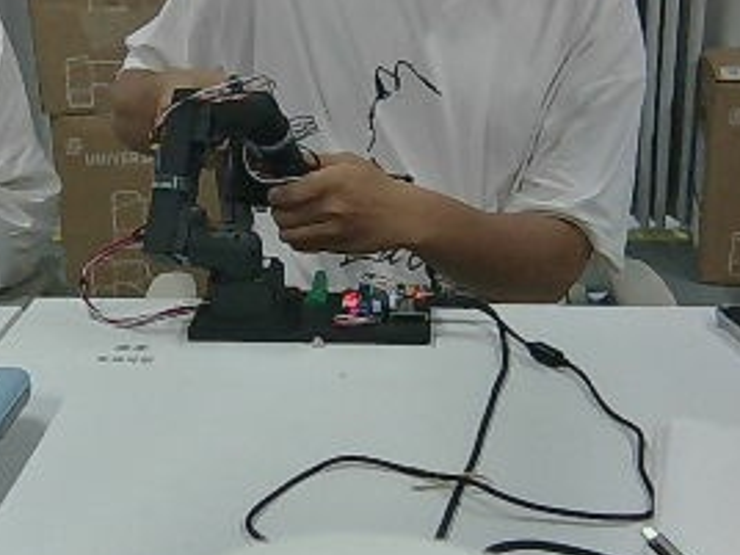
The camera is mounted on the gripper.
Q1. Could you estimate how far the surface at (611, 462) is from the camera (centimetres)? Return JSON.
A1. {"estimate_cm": 85.6}

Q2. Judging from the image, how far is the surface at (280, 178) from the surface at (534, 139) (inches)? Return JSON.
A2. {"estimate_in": 13.6}

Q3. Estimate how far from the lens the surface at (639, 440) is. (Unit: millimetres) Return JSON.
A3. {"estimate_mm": 881}

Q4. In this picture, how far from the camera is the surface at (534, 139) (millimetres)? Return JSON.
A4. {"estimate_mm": 1401}

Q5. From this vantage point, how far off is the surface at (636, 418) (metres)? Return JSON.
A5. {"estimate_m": 0.910}

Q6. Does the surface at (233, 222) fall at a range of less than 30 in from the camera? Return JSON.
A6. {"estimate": false}

